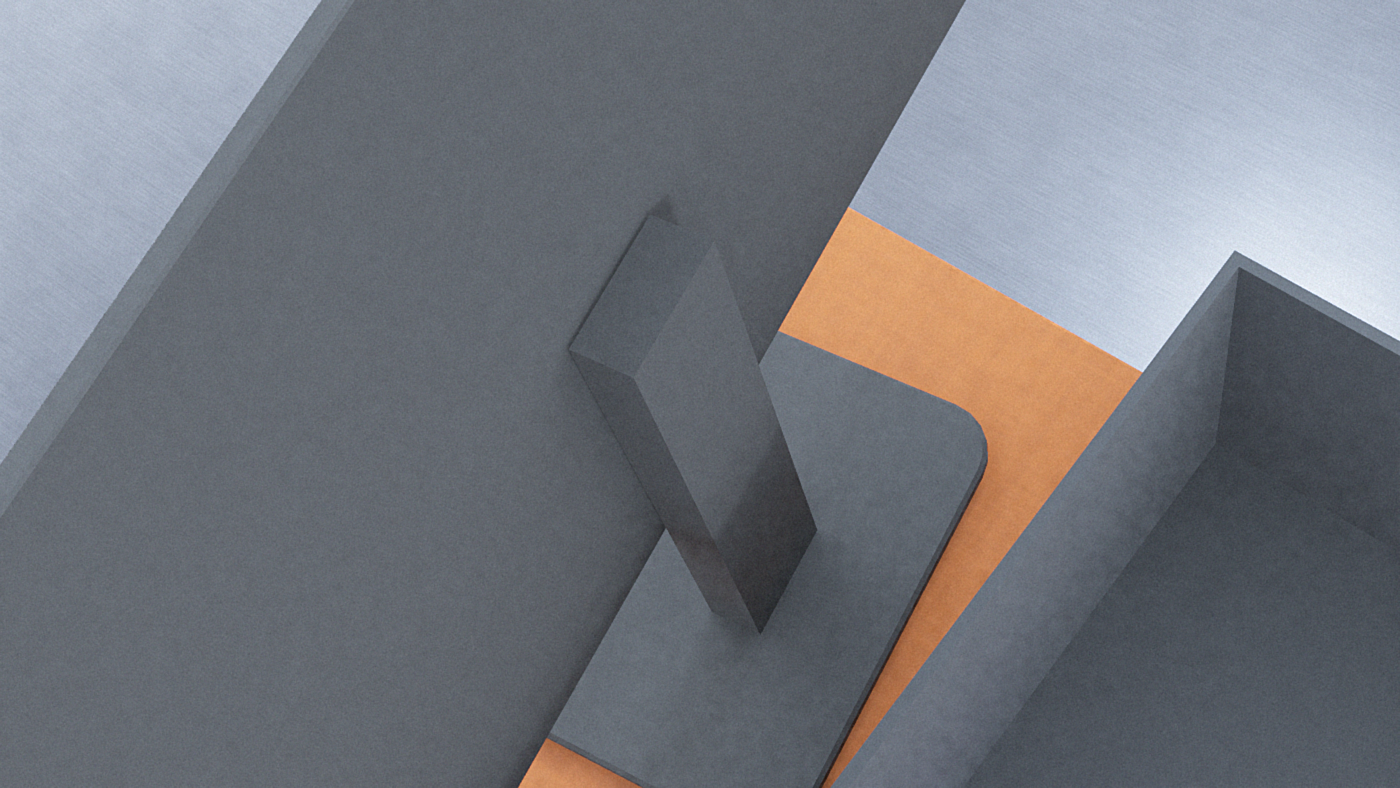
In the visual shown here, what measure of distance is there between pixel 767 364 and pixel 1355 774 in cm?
31.6

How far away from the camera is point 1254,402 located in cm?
82.8

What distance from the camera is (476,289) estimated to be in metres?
0.582

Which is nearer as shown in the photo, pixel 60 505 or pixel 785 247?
pixel 60 505

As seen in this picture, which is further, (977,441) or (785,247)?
(977,441)

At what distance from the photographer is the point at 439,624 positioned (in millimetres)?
648

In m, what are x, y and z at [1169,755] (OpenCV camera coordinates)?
(0.197, 0.152, 0.836)

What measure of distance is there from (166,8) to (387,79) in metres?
1.659

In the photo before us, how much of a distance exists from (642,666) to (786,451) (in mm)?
136

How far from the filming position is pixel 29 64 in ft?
6.751

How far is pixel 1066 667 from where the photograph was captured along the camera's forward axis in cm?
85.9

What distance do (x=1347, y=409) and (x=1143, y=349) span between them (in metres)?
0.934

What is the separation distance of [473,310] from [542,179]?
1.75 inches

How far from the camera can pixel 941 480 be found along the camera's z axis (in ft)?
2.947

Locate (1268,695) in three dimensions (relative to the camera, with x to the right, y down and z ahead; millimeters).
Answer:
(240, 127, 839)

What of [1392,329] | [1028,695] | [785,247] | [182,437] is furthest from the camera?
[1392,329]

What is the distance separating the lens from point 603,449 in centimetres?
71.3

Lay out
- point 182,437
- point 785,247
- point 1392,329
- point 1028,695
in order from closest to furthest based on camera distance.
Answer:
1. point 182,437
2. point 785,247
3. point 1028,695
4. point 1392,329

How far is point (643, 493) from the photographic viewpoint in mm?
765

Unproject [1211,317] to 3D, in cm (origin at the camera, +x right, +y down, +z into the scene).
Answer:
(19.3, -2.9, 74.9)

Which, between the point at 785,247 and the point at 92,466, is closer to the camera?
the point at 92,466

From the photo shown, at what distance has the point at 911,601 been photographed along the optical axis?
87.8 centimetres

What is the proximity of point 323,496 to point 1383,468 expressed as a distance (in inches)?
17.81
